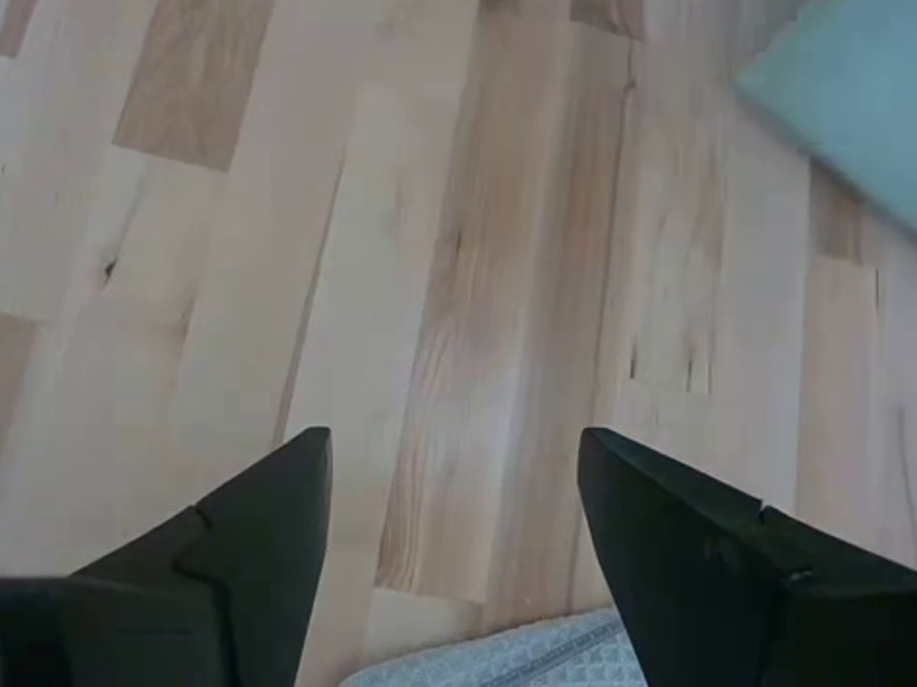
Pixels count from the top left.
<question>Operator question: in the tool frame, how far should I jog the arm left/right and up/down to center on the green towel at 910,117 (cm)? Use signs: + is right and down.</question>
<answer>(21.3, -5.2)</answer>
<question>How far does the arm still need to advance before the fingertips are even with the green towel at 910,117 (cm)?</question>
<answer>19.5</answer>
